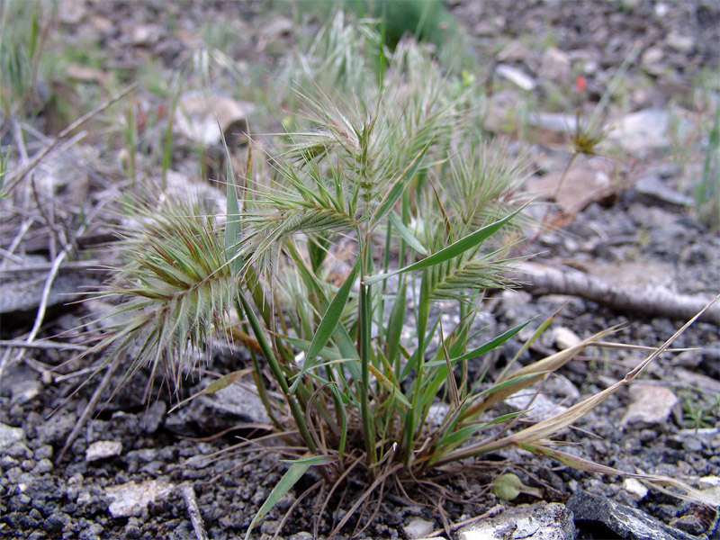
Comparing the white stone near (646, 130) with the flat rock near (572, 185), the object at greater depth is the white stone.
Comparing the green grass blade near (232, 216) with the grey rock near (217, 411), the object at greater depth is the grey rock.
Tip to tip, the green grass blade near (232, 216) measures about 4.3 centimetres.
Measured along its longest side, the bristly spikelet near (169, 292) is about 4.8 centimetres.
